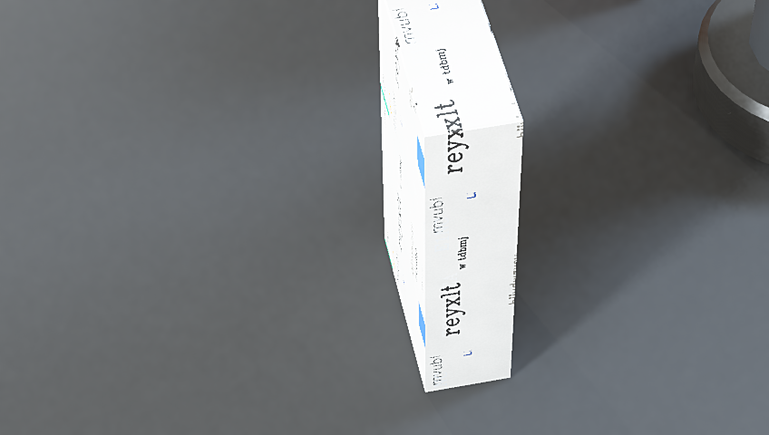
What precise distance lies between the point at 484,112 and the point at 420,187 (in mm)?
44

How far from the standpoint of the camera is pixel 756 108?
0.898m

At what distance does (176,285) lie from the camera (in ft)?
2.880

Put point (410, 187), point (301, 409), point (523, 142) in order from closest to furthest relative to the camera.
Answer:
point (410, 187) → point (301, 409) → point (523, 142)

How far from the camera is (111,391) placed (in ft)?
2.755

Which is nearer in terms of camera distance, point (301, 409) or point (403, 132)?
point (403, 132)

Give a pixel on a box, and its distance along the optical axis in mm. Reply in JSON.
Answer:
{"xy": [450, 186], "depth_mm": 740}

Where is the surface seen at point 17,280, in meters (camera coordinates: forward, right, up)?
(0.882, -0.165, -0.028)

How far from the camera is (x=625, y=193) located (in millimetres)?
910

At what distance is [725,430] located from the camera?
0.821 m

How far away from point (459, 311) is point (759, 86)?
0.669 feet

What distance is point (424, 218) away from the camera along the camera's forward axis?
2.465 ft

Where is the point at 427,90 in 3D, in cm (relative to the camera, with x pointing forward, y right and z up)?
(73.2, 1.6, 4.8)

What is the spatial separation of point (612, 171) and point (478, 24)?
0.186m

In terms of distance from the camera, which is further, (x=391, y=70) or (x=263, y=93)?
(x=263, y=93)

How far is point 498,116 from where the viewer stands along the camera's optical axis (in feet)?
2.370

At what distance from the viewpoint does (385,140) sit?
831mm

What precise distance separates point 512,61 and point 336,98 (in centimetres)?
9.0
